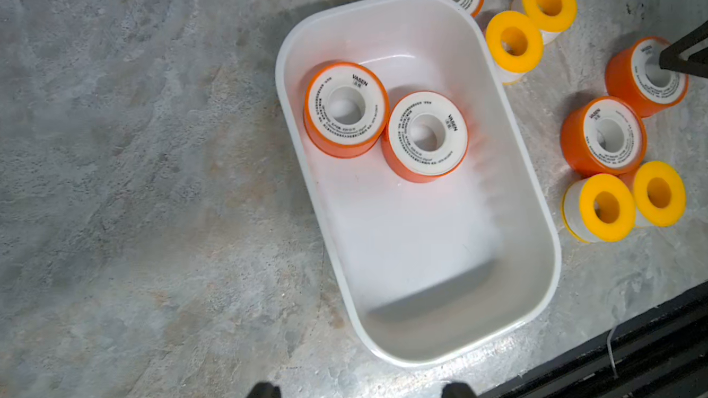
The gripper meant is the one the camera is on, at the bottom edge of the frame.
Checking alignment with the orange plastic spool seen at (x=602, y=130): does the arm go left or right? Format: JSON
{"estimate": "right"}
What lateral offset separates the shallow white plastic storage box seen at (x=443, y=253) from the gripper's fingertips in centimetres? Roughly is fine. Format: JSON Count right as positive.
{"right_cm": 7}
